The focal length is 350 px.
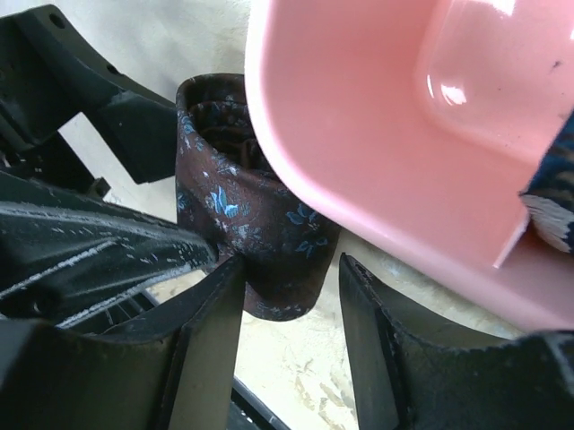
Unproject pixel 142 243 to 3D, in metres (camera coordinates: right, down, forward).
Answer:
(-0.055, 0.008, 0.127)

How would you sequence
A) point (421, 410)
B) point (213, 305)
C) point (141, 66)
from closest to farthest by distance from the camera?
point (421, 410)
point (213, 305)
point (141, 66)

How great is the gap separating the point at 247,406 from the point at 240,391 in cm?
1.5

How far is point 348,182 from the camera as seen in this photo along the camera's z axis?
0.262ft

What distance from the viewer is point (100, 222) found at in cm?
12.0

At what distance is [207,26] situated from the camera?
19.4 centimetres

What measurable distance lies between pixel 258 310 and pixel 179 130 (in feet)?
0.272

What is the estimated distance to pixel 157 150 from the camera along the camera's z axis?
0.202 m

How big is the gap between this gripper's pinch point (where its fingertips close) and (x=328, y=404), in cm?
13.2

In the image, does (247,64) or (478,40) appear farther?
(478,40)

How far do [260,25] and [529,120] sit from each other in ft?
0.312

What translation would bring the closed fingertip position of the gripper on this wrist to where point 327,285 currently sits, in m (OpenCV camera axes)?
(0.020, 0.018, 0.048)

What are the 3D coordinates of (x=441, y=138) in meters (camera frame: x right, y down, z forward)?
(0.052, -0.029, 0.123)

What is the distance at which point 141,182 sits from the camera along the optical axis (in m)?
0.216

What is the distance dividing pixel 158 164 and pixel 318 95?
0.146m

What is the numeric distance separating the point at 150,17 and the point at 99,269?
0.568 feet

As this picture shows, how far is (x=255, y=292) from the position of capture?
148 millimetres

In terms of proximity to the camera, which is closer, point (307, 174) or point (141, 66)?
point (307, 174)

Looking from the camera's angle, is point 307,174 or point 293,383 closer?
point 307,174

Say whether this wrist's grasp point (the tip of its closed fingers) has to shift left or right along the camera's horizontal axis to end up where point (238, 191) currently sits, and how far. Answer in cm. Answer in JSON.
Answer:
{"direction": "left", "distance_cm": 1.8}

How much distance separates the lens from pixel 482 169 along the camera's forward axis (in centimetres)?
10.6

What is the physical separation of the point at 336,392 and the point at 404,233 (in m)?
0.185

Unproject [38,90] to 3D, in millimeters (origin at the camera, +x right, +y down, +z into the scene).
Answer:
(-125, -63, 170)

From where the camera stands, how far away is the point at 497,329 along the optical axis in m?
0.146

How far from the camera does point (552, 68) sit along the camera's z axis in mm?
108

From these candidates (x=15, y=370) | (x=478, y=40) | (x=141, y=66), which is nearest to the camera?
(x=15, y=370)

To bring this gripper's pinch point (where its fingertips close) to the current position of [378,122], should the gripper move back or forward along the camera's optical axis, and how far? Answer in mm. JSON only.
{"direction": "back", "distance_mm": 41}
